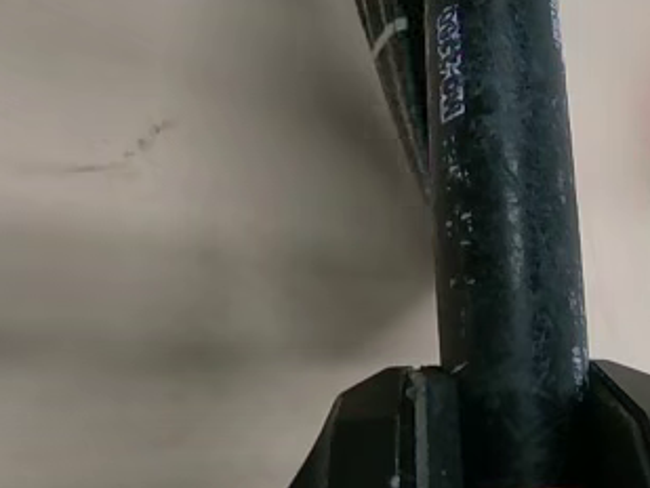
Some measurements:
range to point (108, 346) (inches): 7
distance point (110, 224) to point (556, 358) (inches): 5
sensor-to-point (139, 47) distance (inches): 8
